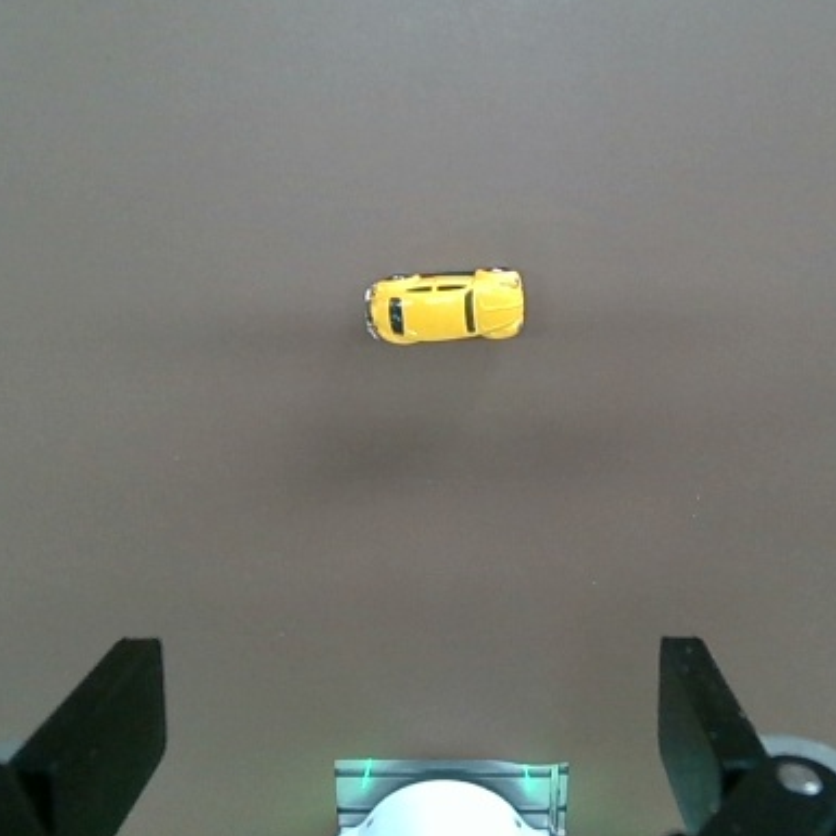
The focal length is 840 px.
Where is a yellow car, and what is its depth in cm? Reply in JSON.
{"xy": [476, 302], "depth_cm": 57.0}
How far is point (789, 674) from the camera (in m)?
0.675
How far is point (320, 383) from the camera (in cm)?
61.4
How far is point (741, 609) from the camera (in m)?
0.660
